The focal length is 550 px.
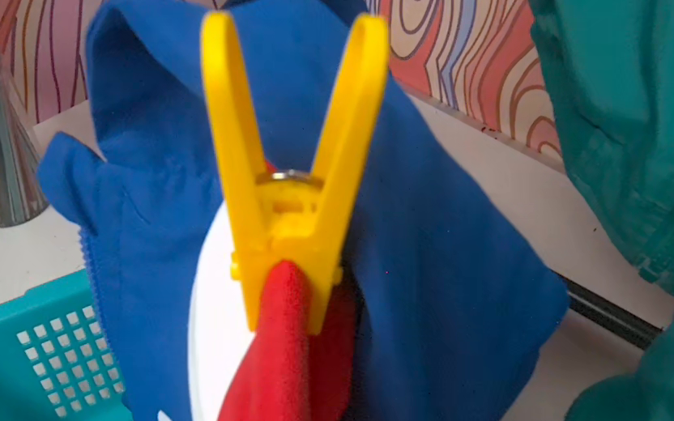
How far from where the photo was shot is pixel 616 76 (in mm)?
258

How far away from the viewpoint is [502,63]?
652mm

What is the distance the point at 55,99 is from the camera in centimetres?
68.2

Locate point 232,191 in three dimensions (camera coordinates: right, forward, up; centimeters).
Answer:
(-1.7, 8.5, 0.2)

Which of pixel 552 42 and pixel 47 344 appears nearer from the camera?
pixel 552 42

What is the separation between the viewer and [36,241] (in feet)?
1.61

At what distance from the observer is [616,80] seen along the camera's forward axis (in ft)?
0.85

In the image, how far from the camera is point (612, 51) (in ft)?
0.85

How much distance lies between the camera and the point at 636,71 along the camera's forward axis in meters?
0.25

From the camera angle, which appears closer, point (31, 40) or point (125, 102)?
point (125, 102)

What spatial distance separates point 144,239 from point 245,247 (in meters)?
0.11

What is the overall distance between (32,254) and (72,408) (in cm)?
18.6

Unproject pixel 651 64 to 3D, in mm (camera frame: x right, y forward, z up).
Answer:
(124, 242, 53)

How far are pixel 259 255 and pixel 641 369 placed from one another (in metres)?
0.14

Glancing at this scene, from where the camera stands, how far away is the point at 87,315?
1.084ft

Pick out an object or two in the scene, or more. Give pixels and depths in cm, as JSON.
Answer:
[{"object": "yellow clothespin", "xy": [292, 226], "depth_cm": 8.8}]

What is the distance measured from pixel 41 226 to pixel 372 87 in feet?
1.69
